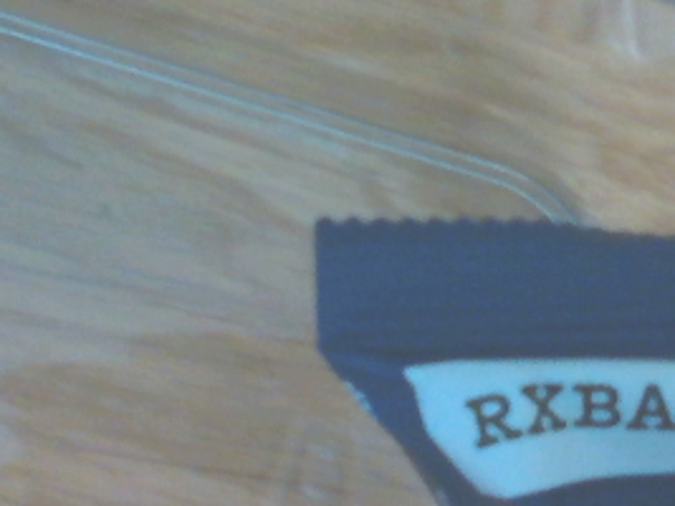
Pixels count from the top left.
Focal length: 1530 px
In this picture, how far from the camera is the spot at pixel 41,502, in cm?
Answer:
25.3
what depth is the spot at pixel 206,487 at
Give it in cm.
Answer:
25.8
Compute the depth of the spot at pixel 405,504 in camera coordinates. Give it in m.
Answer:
0.265
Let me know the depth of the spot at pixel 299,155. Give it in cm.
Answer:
26.4
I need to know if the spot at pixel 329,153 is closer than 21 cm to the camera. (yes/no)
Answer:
no
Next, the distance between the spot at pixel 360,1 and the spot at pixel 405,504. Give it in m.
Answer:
0.088
